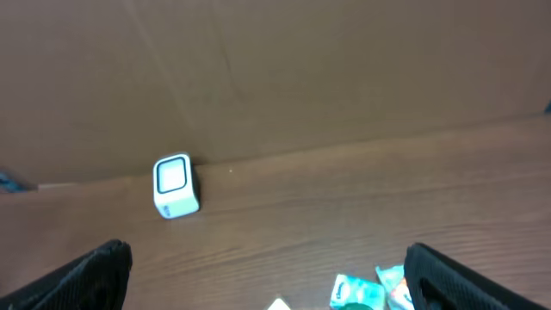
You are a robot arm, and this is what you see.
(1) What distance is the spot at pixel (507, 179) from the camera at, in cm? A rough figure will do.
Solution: about 52cm
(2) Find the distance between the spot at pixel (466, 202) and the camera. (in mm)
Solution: about 509mm
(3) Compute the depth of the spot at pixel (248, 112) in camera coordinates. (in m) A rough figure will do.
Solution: about 0.65m
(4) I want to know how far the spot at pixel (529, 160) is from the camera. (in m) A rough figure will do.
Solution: about 0.54m
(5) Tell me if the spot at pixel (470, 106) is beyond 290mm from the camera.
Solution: yes
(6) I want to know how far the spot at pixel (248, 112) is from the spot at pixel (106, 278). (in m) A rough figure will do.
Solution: about 0.58m
